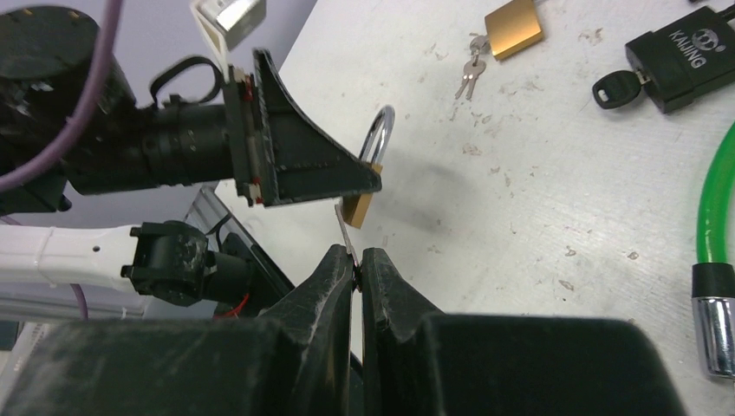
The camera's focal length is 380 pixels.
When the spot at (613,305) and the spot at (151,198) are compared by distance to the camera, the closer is the spot at (613,305).
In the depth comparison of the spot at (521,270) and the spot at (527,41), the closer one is the spot at (521,270).
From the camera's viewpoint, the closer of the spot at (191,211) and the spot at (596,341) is the spot at (596,341).
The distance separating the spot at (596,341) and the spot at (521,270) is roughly 10.8 in.
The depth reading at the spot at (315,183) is 10.1 in.
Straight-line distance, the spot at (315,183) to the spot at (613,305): 8.3 in.
